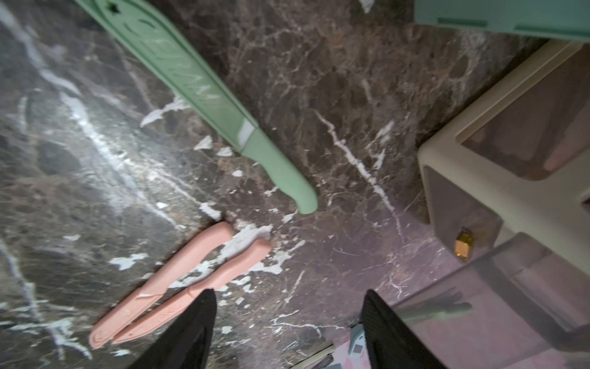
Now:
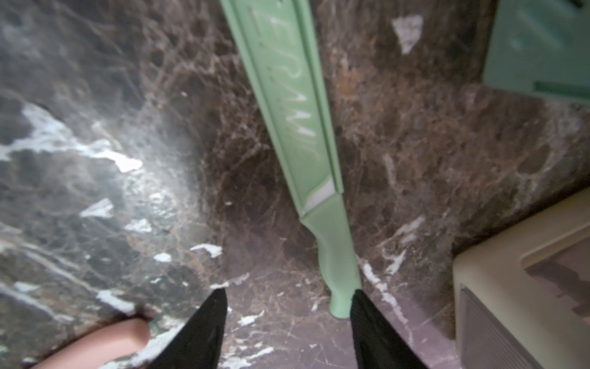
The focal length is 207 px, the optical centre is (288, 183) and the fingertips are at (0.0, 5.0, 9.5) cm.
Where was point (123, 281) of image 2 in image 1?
[214, 194]
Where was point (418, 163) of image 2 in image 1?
[383, 82]
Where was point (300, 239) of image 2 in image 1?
[317, 149]
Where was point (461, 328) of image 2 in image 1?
[430, 201]
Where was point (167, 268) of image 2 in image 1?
[240, 181]
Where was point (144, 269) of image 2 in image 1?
[226, 183]
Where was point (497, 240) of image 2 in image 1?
[443, 130]
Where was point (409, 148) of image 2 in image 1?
[377, 73]
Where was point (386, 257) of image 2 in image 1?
[372, 156]
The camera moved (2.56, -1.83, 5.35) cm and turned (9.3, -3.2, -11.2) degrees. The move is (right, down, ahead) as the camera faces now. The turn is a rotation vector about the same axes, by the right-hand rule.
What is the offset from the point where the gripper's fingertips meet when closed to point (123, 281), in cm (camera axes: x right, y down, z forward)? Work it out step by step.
In image 1: (214, 194)
Lens distortion: small
With the camera's turn undone = (214, 194) rotated by (-9.3, 3.2, 11.2) degrees = (222, 214)
Disparity in x = 222 - 123 = 99 px
Pixels from centre = 222 - 288 = -66 px
Depth = (focal length × move right - pixels from centre × move ahead) / disparity = (207 × 2.56 - (-66) × 5.35) / 99 = (529.92 - (-353.1)) / 99 = 883.02 / 99 = 8.9 cm
Right of the camera ≈ -7.1 cm
Down from the camera ≈ 3.9 cm
Offset = (right, down, depth) - fingertips = (-7.1, 3.9, 8.9) - (0.0, 5.0, 9.5) = (-7.1, -1.1, -0.6) cm
Between the fingers? no
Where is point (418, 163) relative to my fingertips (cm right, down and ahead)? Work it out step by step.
In image 1: (383, 82)
Lens distortion: small, but non-square pixels can throw off triangulation
Estimated depth ≈ 8.9 cm
Right of the camera = (x - centre x) × depth / focal length = (418 - 288) × 8.9 / 207 = 5.6 cm
Down from the camera = (y - centre y) × depth / focal length = (163 - 183) × 8.9 / 207 = -0.9 cm
Offset = (right, down, depth) - fingertips = (5.6, -0.9, 8.9) - (0.0, 5.0, 9.5) = (5.6, -5.9, -0.6) cm
Between the fingers? no
